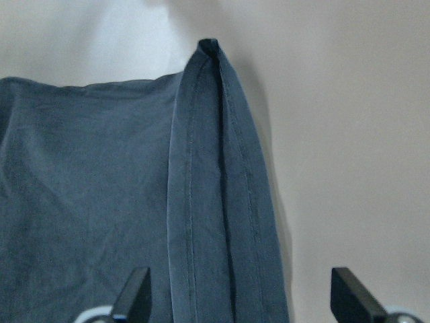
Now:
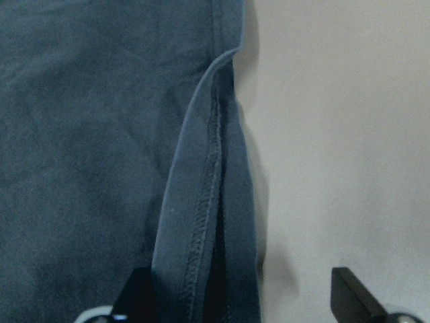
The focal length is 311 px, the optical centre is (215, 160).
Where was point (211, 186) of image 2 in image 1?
[250, 251]
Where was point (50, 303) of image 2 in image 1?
out of view
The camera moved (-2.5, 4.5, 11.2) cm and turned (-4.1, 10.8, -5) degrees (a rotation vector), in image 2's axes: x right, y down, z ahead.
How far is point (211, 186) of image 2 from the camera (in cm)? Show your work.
Match in image 1: (250, 251)
Lens distortion: small
With the camera's turn undone = (250, 251) rotated by (4.1, -10.8, 5) degrees = (184, 227)
Disparity in y = 227 - 186 = 41 px
Pixels from centre = 227 - 160 = 67 px
Depth = (focal length * move down - pixels from centre * move ahead) / disparity = (311 * 4.5 - 67 * 11.2) / 41 = (1399.5 - 750.4) / 41 = 649.1 / 41 = 15.8 cm
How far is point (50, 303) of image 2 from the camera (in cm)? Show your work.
Match in image 1: out of view, so can't triangulate
Depth by eye: about 14.9 cm
